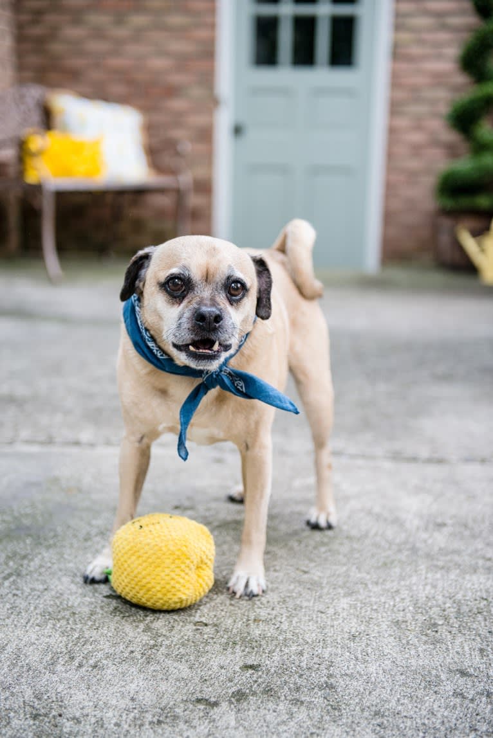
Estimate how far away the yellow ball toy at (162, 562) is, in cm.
168.0
